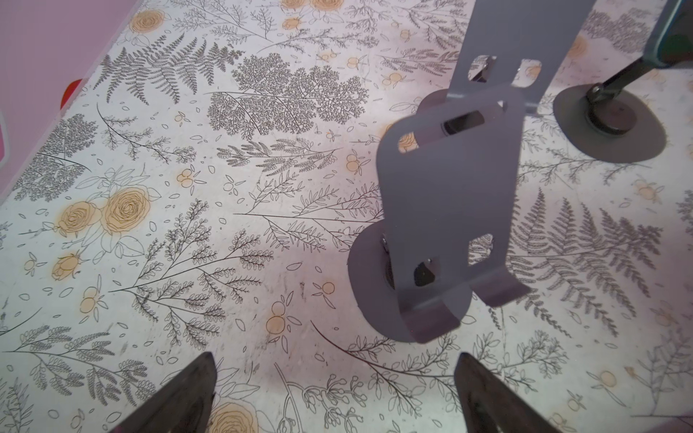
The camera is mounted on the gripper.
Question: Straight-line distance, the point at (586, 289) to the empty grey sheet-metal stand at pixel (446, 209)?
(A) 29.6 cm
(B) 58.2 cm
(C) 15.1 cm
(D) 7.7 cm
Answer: (C) 15.1 cm

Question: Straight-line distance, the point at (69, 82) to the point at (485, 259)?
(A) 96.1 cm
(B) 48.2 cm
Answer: (B) 48.2 cm

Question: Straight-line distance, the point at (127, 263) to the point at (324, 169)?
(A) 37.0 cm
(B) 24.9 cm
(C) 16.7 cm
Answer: (C) 16.7 cm

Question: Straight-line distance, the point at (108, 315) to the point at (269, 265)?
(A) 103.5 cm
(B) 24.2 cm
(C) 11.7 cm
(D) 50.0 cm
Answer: (C) 11.7 cm

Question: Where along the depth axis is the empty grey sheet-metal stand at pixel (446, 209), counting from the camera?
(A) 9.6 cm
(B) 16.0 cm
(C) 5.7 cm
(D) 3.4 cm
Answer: (A) 9.6 cm

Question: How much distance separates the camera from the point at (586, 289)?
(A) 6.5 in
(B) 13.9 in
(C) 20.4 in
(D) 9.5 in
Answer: (A) 6.5 in

